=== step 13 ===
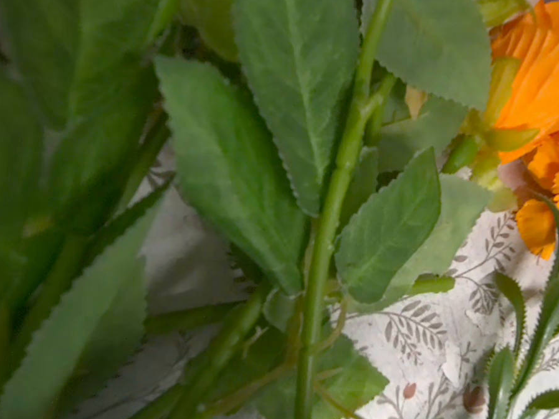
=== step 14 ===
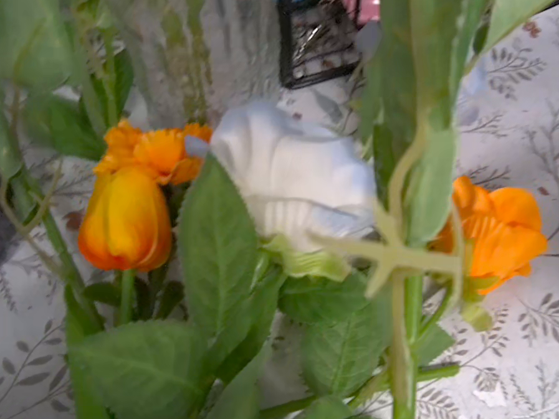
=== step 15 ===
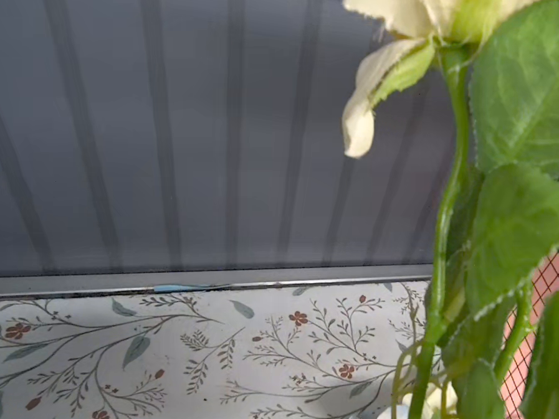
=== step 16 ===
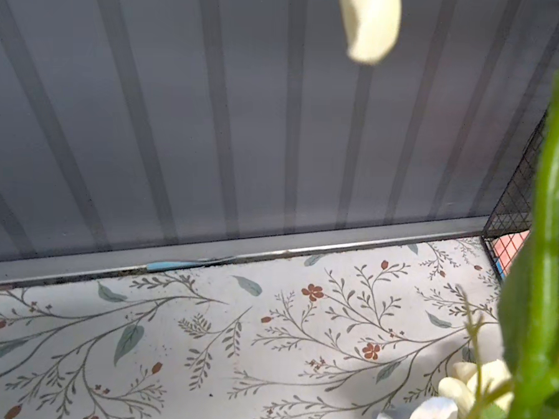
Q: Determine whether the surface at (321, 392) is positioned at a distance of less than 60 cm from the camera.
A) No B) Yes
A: B
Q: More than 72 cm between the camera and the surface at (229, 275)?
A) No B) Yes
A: A
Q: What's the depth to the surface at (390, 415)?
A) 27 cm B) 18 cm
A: A
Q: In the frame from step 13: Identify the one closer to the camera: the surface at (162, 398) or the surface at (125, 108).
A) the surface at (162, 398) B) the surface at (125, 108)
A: B
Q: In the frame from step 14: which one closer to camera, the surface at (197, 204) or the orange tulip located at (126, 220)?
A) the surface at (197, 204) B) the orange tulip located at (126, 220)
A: A
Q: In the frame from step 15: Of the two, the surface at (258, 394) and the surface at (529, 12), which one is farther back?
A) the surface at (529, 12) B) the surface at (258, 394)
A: B
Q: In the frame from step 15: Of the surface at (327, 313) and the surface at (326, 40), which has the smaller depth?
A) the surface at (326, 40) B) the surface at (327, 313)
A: A
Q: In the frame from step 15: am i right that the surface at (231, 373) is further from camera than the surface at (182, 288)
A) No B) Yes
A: A
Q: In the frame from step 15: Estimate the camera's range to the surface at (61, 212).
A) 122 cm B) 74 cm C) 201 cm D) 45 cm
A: D
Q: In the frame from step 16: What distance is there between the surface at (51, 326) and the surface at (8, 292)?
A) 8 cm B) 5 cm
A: B
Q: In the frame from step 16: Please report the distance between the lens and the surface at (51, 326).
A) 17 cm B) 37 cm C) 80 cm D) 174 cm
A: B
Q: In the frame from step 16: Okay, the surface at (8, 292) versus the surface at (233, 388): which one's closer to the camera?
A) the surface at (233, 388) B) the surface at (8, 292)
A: A
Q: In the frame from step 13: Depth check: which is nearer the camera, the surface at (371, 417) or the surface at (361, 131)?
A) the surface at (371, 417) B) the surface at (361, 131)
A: B
